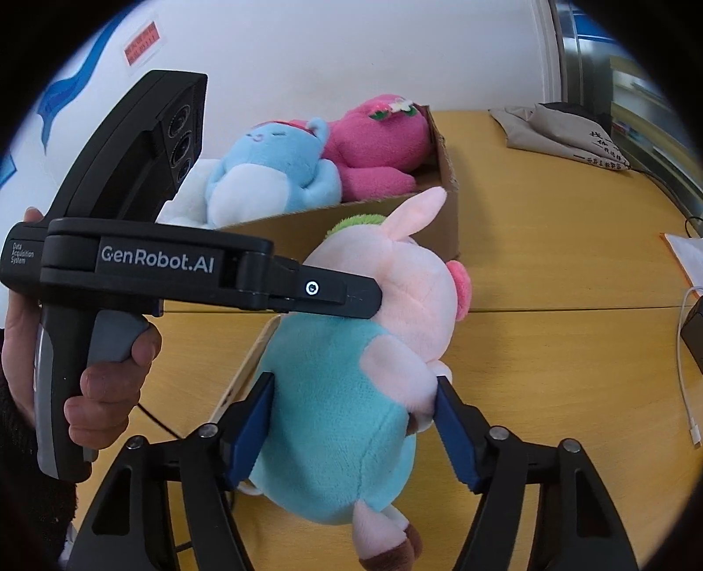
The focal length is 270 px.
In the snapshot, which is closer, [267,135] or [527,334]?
[527,334]

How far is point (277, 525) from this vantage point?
5.20 inches

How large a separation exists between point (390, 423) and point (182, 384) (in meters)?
0.23

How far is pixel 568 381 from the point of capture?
0.477 feet

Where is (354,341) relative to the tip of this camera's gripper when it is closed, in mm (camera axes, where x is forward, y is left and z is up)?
(-19, 1, 21)

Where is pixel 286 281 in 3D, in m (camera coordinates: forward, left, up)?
(0.080, 0.020, 0.007)

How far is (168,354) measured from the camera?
26.2cm

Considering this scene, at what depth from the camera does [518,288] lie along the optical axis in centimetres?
20.7

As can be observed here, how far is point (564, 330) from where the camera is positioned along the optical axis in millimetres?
170

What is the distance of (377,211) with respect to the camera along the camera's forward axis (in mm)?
196

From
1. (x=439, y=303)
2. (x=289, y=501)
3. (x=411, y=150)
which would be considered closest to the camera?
(x=289, y=501)

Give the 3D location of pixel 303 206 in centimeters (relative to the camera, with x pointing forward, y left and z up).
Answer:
(27.7, 5.4, 10.7)

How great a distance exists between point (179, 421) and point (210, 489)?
209mm

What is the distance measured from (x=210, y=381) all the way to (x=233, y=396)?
0.125 ft

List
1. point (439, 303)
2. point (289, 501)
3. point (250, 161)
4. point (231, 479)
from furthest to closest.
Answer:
point (250, 161) > point (439, 303) > point (289, 501) > point (231, 479)

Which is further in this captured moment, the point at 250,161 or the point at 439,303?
the point at 250,161

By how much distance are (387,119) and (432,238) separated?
192mm

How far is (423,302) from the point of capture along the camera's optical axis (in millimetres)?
121

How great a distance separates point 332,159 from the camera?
0.34 metres

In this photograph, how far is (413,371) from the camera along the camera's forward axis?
0.10 meters

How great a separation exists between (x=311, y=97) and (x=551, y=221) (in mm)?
834

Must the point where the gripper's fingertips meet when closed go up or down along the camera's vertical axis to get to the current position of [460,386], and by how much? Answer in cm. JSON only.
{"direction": "down", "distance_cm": 2.1}

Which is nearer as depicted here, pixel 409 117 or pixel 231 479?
pixel 231 479

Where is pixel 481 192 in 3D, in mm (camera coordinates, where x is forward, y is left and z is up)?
(314, -174, 152)

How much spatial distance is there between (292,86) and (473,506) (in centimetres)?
104.9

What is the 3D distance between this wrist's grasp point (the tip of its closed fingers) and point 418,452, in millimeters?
74

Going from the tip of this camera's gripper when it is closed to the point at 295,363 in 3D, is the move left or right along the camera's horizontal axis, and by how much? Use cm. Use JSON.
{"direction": "left", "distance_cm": 2.6}
